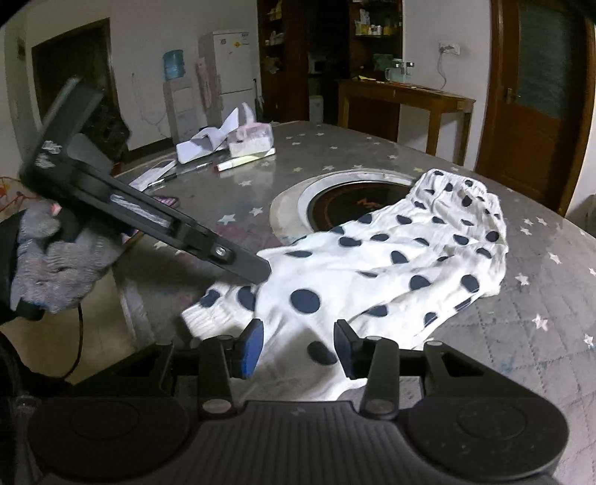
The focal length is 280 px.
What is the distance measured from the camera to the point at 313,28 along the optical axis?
2.76 meters

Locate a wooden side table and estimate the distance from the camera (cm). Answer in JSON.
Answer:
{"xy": [405, 100], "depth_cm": 135.1}

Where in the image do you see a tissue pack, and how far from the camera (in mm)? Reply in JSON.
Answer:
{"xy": [249, 140], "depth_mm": 520}

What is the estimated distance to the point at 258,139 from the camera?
0.52 metres

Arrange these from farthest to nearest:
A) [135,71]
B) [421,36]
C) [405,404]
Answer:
[135,71]
[421,36]
[405,404]

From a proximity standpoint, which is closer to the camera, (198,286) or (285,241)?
(198,286)

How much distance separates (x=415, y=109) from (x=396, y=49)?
61.5 cm

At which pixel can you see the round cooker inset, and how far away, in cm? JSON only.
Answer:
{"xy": [350, 205], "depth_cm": 40.1}

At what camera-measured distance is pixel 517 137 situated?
4.970 ft

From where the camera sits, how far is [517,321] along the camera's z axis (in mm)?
211

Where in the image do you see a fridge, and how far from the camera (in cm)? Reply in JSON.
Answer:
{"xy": [231, 63], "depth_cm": 263.5}

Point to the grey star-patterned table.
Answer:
[539,291]

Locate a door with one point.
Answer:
(536, 93)

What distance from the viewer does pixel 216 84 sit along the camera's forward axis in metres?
2.71

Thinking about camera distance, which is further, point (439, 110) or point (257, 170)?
point (439, 110)

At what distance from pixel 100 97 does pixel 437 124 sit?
163.0cm

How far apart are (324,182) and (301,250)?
0.796 ft

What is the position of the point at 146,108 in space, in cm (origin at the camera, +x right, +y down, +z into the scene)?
(-187.2, -185.9, 266.8)

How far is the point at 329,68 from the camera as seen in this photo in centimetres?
321.8

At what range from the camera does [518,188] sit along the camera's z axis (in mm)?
1700

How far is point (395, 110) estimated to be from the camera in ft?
7.14

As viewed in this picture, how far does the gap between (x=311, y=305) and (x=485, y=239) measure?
26.0 centimetres

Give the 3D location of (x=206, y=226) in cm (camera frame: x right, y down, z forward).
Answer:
(-12.4, -4.3, 35.8)
